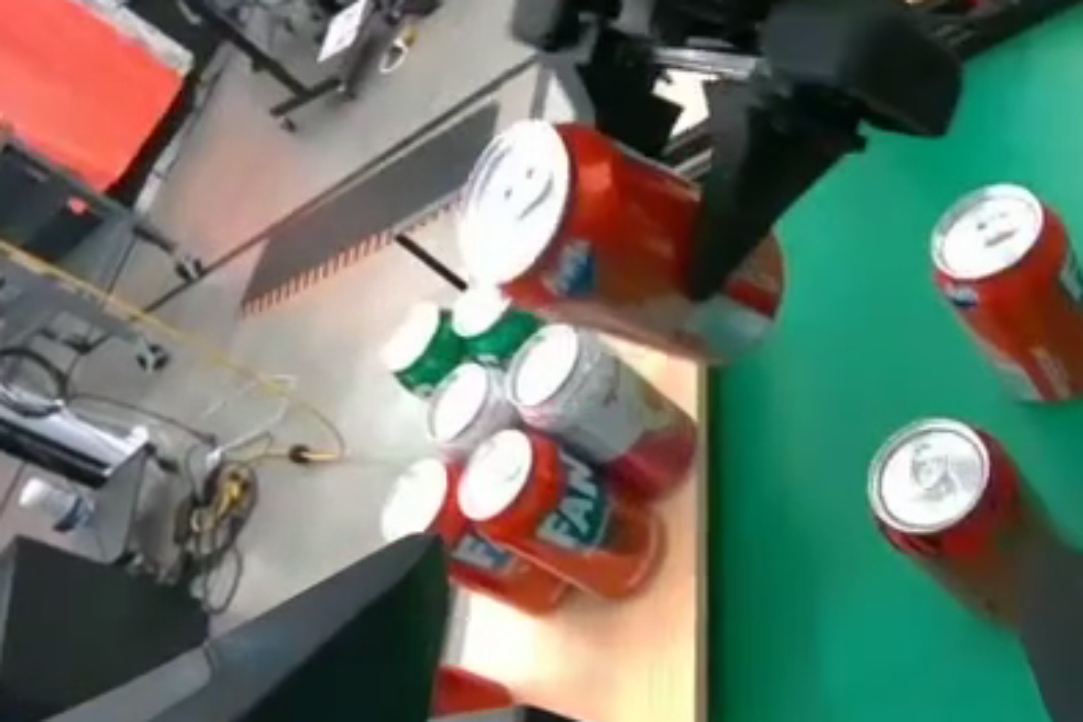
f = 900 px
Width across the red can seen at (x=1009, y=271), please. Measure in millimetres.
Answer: My estimate is 57 millimetres.
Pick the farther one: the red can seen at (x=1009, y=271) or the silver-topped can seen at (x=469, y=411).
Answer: Looks like the silver-topped can.
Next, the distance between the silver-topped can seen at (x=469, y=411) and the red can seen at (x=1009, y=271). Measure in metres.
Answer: About 0.310 metres.
